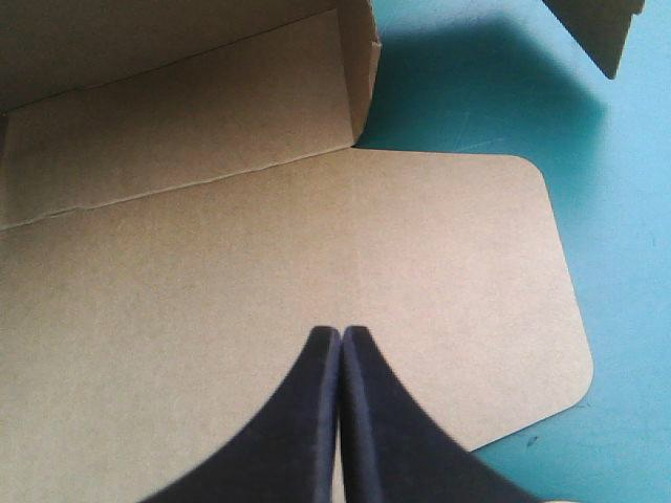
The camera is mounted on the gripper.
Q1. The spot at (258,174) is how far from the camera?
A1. about 0.310 m

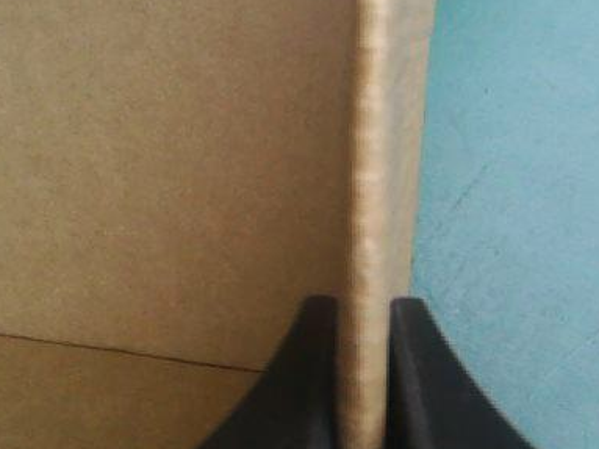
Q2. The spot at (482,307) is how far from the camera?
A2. about 0.342 m

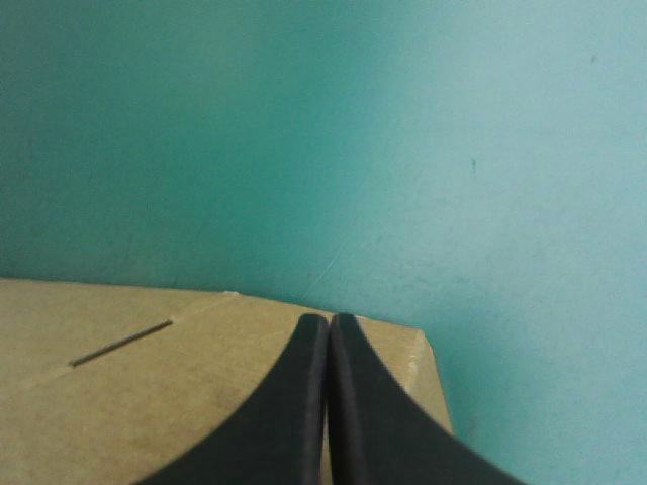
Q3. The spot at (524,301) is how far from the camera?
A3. about 0.269 m

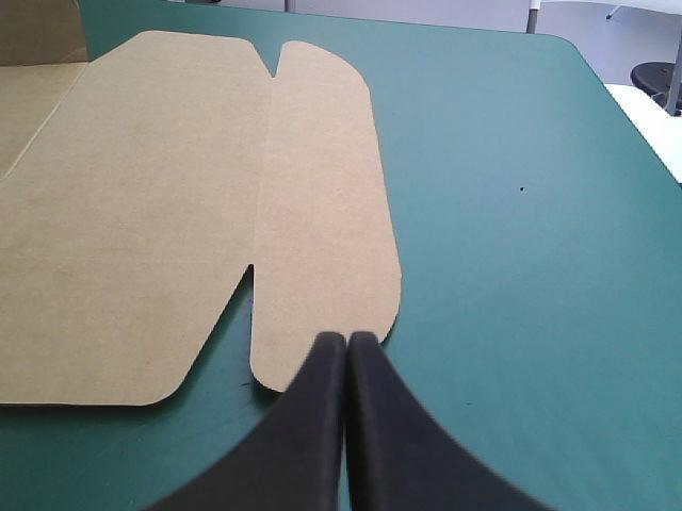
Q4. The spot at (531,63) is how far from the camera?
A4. about 0.659 m

